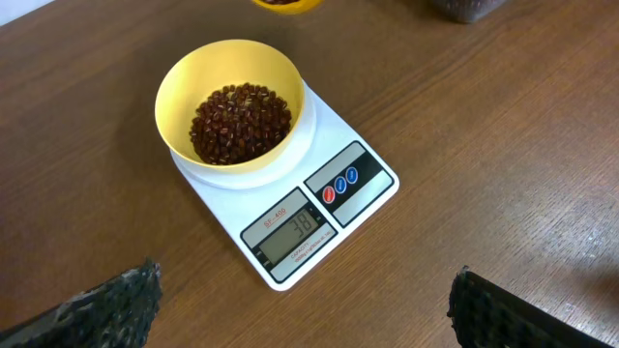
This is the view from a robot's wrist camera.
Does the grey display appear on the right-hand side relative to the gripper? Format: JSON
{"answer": false}
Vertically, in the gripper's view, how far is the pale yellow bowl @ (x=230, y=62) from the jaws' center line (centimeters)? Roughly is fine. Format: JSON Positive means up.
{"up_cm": 4}
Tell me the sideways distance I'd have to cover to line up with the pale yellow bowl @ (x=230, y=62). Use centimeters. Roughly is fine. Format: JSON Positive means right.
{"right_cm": -7}
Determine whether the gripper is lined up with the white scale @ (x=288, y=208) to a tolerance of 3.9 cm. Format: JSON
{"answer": false}
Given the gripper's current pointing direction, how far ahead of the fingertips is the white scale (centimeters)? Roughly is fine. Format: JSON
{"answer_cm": 17}
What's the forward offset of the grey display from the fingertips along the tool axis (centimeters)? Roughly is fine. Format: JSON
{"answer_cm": 16}
